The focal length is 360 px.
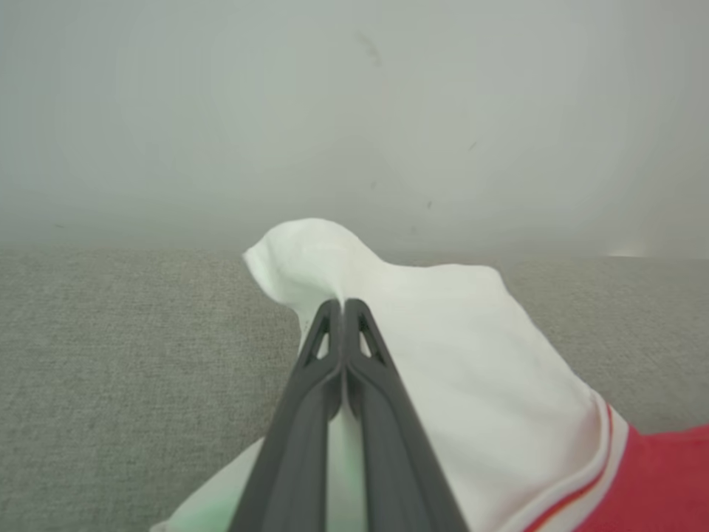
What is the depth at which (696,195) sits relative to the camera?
2.084 ft

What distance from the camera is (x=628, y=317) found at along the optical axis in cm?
24.0

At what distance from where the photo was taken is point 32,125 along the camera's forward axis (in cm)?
35.1

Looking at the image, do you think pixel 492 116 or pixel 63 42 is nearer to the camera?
pixel 63 42

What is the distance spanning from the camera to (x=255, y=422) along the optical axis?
128mm

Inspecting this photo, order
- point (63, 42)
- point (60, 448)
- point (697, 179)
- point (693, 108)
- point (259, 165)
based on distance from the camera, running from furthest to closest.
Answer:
point (697, 179), point (693, 108), point (259, 165), point (63, 42), point (60, 448)

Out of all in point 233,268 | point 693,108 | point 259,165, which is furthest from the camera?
point 693,108

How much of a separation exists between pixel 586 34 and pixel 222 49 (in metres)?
0.398

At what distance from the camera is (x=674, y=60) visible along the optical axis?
46.1cm

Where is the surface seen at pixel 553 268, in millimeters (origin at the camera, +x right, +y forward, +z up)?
(151, 281, -2)

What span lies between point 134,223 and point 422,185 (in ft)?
1.256

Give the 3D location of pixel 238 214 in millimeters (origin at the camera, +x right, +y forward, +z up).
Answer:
(-154, 475, 68)

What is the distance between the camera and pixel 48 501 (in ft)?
0.312

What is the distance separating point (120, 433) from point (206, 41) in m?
0.362

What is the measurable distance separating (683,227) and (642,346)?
2.161ft

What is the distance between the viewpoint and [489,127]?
0.470 metres

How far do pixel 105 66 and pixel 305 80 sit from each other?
19.4cm

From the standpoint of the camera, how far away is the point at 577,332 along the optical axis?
0.705ft

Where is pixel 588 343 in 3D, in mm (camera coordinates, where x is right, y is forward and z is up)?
(132, 207, -44)

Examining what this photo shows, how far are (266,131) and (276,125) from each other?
1.4 cm

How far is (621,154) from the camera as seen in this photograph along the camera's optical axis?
0.543 metres

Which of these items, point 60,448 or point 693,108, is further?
point 693,108

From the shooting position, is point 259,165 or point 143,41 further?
point 259,165
